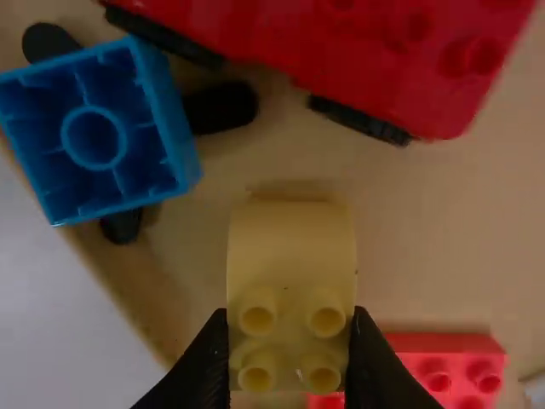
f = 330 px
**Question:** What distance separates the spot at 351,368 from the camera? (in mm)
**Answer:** ~75 millimetres

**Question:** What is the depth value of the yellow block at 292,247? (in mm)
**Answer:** ~80 millimetres

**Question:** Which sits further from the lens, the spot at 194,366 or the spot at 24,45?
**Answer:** the spot at 24,45

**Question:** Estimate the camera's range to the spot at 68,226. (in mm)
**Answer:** ~92 millimetres

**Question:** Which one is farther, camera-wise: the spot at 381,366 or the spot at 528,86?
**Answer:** the spot at 528,86

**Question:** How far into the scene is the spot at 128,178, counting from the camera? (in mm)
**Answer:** ~74 millimetres

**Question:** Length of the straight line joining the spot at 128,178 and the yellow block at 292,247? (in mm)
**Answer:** ~41 millimetres

